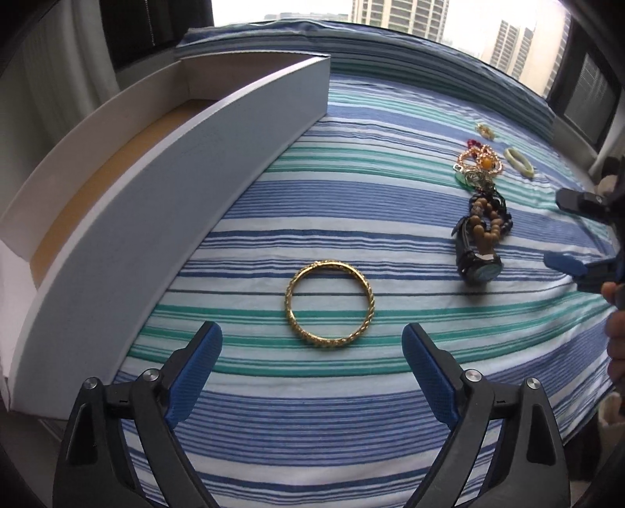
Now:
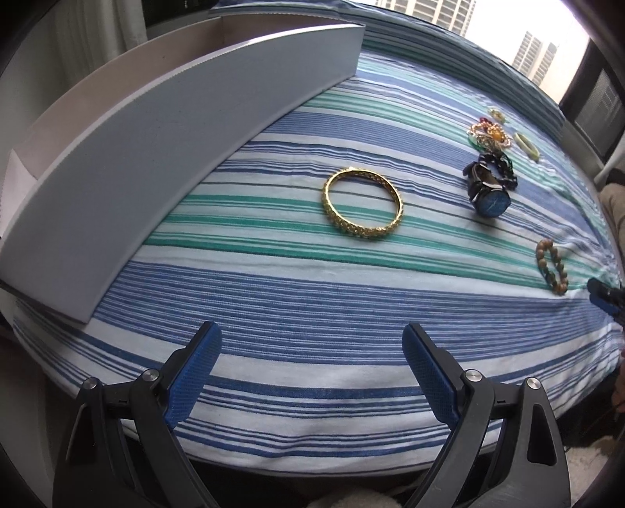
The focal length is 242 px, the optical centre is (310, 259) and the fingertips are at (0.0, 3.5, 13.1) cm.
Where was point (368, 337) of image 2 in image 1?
[336, 443]
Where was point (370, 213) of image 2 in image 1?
[337, 317]
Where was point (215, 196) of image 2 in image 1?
[182, 307]
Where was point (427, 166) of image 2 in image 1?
[407, 234]
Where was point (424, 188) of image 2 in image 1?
[401, 268]
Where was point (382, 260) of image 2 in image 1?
[349, 369]
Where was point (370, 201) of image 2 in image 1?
[337, 300]
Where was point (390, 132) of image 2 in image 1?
[364, 193]
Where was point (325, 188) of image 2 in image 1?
[287, 295]
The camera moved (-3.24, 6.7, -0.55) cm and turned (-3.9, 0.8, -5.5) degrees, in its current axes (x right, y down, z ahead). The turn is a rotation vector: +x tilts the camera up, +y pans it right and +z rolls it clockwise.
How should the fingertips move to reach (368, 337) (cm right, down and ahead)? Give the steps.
In image 1: (336, 443)
Lens distortion: too large to triangulate
Depth ~ 14.0 cm
Right of the camera ~ 3.6 cm
Down from the camera ~ 4.8 cm
From the fingertips = (right, down, depth) - fingertips = (3.6, 4.8, 14.0) - (0.0, 3.5, 13.1) = (3.6, 1.3, 0.9) cm
Is that point where the fingertips would close? maybe
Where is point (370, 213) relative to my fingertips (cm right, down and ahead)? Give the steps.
In image 1: (337, 317)
Lens distortion: small
Corrected for the turn = (337, 317) rotated by (3.9, -0.8, 5.5) degrees = (328, 302)
Shift in y = 302 - 213 = 89 px
Pixels from centre = 302 - 259 = 43 px
Depth = (focal length * move down - pixels from centre * move ahead) / shift = (242 * 6.7 - 43 * (-0.55)) / 89 = (1621.4 - (-23.65)) / 89 = 1645.05 / 89 = 18.5 cm
Right of the camera = (x - centre x) * depth / focal length = (370 - 310) * 18.5 / 242 = 4.6 cm
Down from the camera = (y - centre y) * depth / focal length = (213 - 259) * 18.5 / 242 = -3.5 cm
From the fingertips = (right, down, depth) - fingertips = (4.6, -3.5, 18.5) - (0.0, 3.5, 13.1) = (4.6, -7.0, 5.4) cm
Is that point where the fingertips would close? no
